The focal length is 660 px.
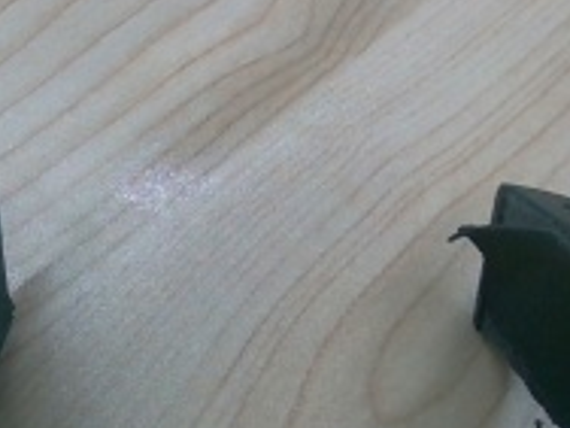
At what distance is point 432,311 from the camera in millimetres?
109

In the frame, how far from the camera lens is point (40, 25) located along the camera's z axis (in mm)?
125

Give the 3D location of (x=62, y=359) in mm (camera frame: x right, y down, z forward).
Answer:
(-34, 22, 97)

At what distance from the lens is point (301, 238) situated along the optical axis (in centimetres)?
11.2

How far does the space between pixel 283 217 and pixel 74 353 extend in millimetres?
41

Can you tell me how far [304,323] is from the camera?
0.105 meters

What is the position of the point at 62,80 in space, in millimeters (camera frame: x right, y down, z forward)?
(-42, -25, 120)

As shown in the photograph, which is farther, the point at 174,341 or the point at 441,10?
the point at 441,10

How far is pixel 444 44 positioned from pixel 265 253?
0.190 feet

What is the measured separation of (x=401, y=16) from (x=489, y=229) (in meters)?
0.060

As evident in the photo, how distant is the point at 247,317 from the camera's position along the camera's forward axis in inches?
4.11

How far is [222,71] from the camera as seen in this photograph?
125 millimetres

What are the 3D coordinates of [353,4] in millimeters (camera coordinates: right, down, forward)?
(13, -42, 137)

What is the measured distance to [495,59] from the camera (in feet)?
0.441

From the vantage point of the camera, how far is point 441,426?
0.101 metres

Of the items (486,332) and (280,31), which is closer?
(486,332)

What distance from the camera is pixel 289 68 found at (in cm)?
12.8

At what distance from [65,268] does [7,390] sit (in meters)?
0.021

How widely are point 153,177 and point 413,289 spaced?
0.048 m

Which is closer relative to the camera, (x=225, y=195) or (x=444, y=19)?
(x=225, y=195)

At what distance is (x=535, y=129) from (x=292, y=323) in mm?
60
